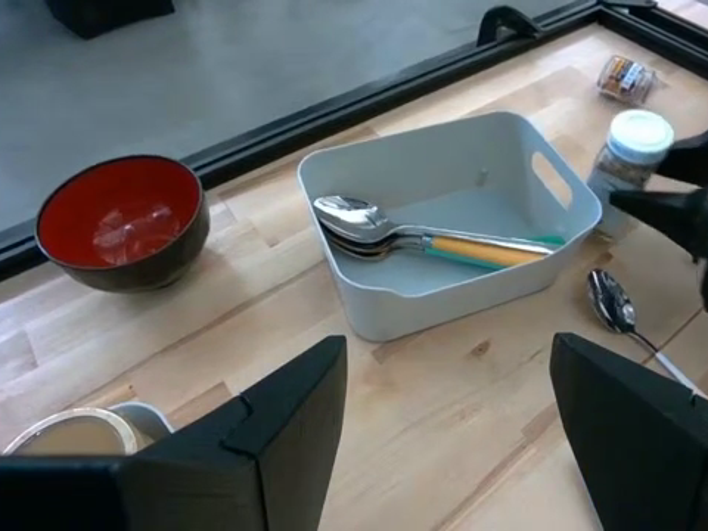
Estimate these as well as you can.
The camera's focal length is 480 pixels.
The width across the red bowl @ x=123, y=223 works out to 116 mm.
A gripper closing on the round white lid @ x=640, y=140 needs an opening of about 43 mm.
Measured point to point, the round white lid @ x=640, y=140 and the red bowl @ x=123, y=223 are 397 mm apart.
